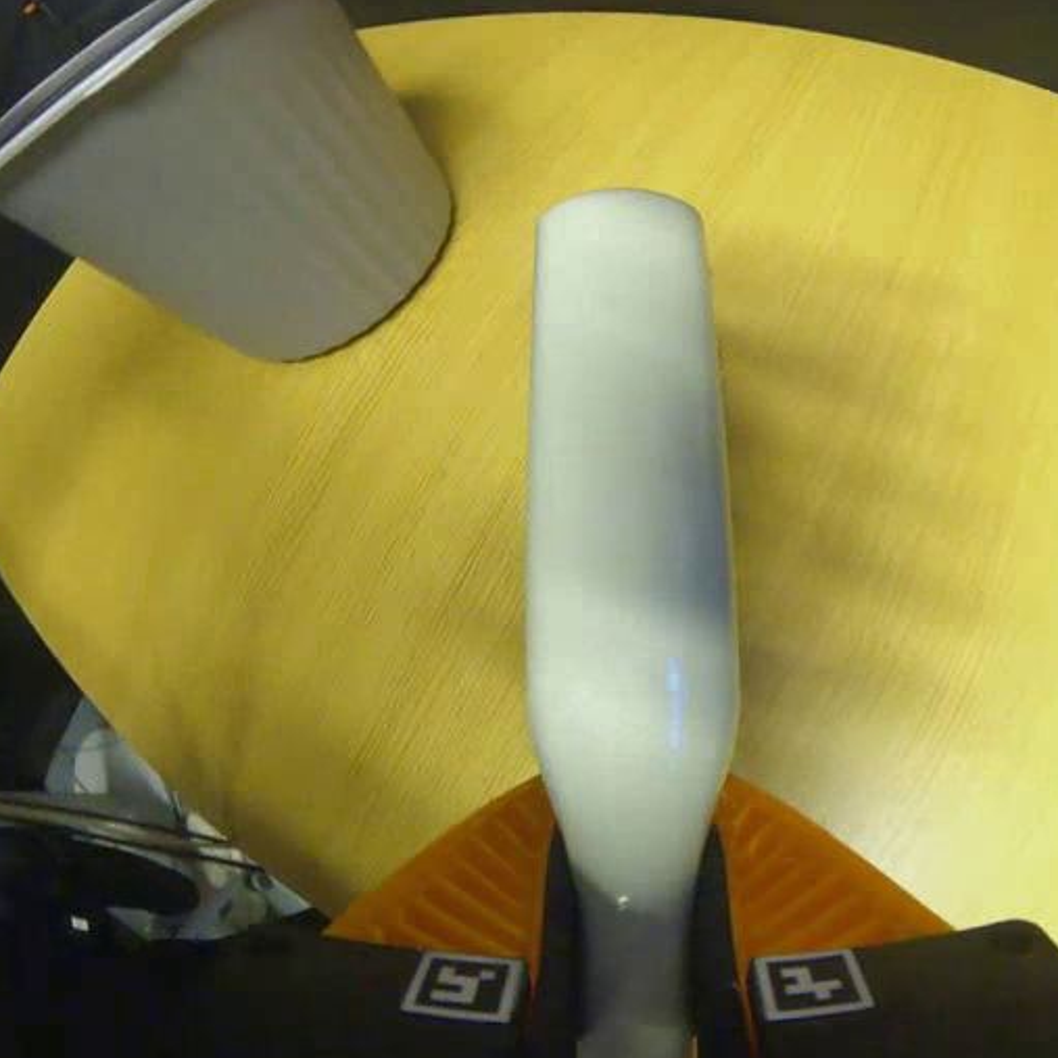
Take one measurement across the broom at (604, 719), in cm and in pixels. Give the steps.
Real size: about 3.0 cm
Edge pixels: (526, 721), (735, 718)
Apparent size = sqrt((735 - 526)^2 + (721 - 718)^2) = 209 px
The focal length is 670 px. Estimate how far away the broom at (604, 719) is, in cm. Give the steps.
Distance from the camera = focal length * real size / apparent size = 670 * 3.0 / 209 = 9.6 cm
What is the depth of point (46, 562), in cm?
29.3
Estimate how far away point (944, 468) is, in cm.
20.3
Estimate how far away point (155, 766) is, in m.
0.243
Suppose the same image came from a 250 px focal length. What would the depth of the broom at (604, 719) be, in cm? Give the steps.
Distance from the camera = focal length * real size / apparent size = 250 * 3.0 / 209 = 3.6 cm
